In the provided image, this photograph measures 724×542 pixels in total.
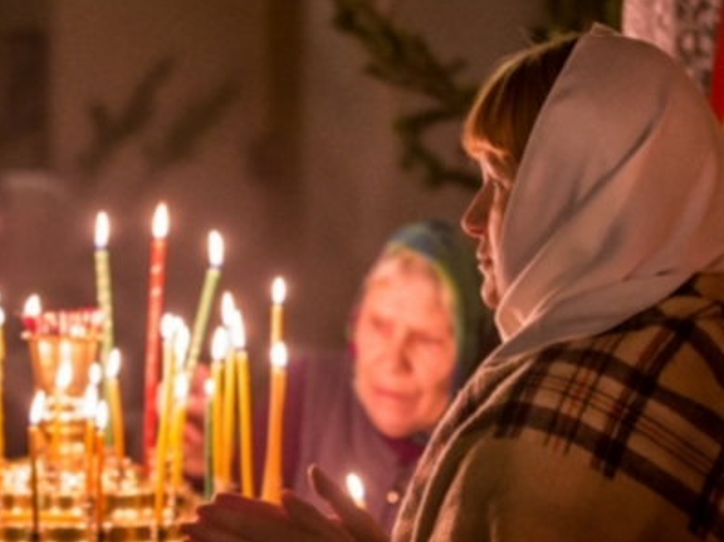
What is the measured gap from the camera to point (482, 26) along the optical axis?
5414 millimetres

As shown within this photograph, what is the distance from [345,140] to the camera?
24.3 ft

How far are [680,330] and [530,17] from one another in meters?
3.34

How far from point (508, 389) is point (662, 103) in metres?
0.35

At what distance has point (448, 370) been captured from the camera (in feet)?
11.9

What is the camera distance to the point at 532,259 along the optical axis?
2073 mm

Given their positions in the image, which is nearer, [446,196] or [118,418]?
[118,418]

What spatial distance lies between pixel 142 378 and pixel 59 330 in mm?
2396

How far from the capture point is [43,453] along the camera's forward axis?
273 centimetres

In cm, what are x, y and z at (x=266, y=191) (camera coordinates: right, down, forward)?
(-43, -36, 891)

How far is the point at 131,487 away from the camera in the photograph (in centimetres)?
267

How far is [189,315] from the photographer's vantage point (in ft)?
18.4

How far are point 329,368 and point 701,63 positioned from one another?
110 centimetres

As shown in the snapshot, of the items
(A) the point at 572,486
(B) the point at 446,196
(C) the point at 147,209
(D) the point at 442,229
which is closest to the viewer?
(A) the point at 572,486

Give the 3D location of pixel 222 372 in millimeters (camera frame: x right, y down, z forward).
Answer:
(-213, 156, 2983)

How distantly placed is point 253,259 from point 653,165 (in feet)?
21.5

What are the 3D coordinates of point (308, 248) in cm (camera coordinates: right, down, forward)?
(-21, -9, 778)

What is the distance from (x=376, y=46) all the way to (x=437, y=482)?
186cm

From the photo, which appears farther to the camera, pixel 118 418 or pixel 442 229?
pixel 442 229

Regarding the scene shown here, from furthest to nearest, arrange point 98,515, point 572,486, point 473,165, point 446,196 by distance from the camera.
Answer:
point 446,196
point 473,165
point 98,515
point 572,486

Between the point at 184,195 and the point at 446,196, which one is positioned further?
the point at 184,195

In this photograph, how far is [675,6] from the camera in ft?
10.5

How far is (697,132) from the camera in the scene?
6.86 feet
